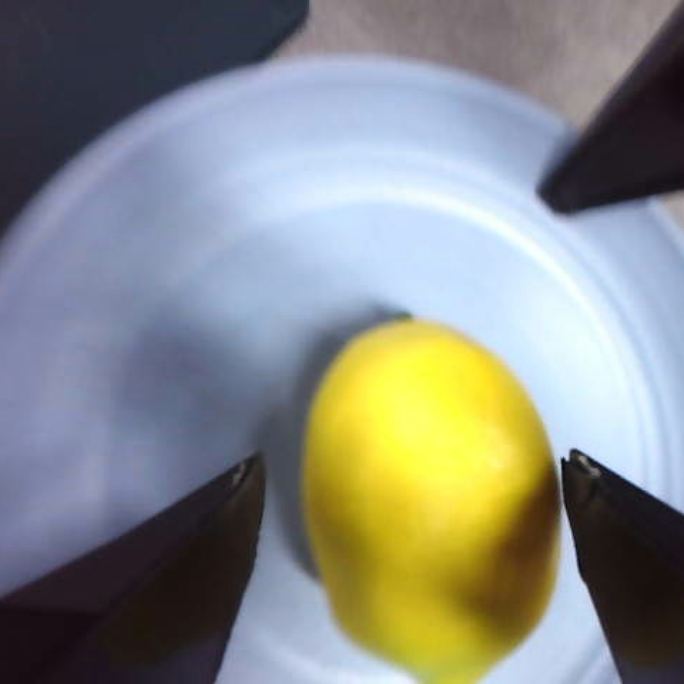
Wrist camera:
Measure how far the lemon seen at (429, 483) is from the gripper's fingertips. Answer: Close to 1.0 cm.
